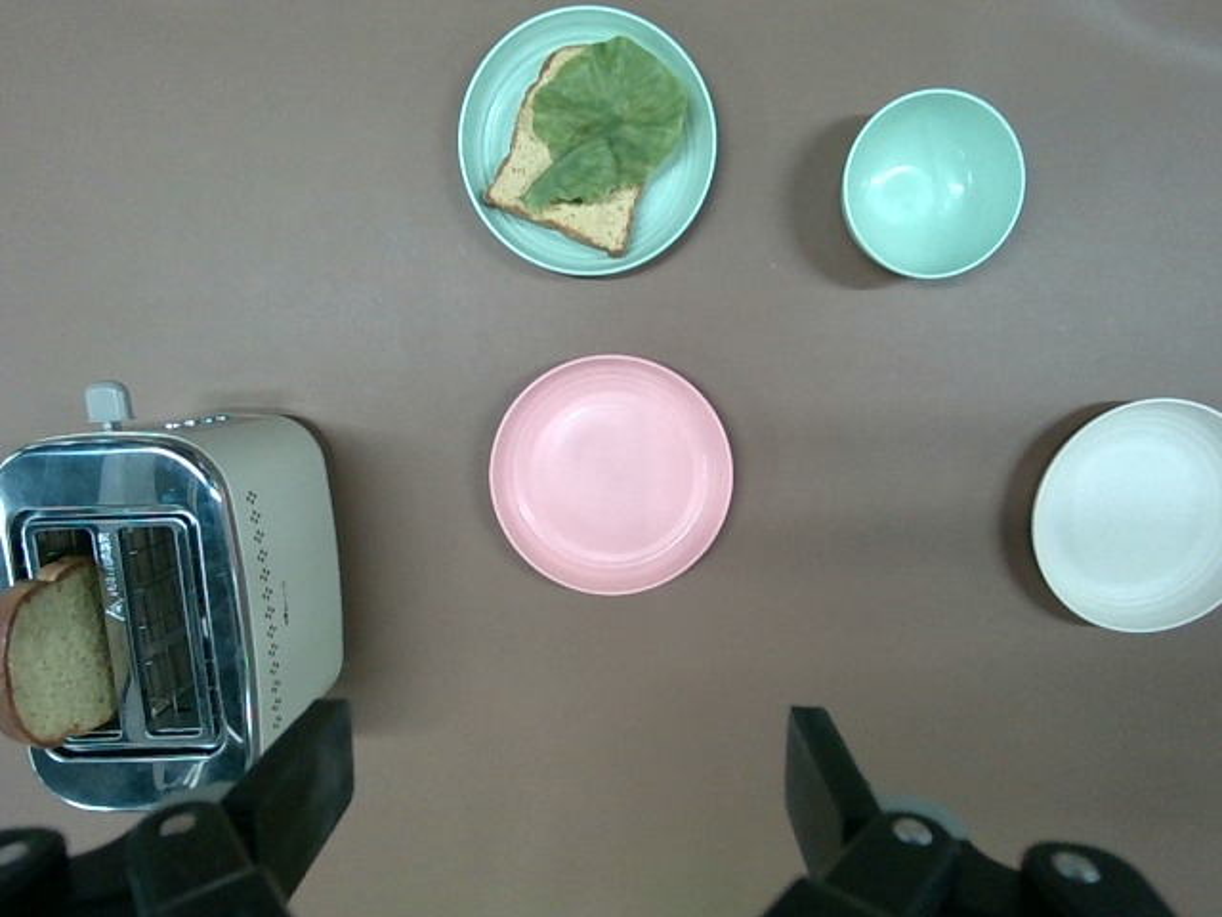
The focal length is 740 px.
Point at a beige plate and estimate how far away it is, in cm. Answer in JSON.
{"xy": [1131, 512], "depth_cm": 61.3}
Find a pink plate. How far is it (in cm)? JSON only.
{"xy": [611, 472], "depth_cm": 62.6}
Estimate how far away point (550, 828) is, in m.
0.671
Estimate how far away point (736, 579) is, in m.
0.638
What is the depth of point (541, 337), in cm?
61.0
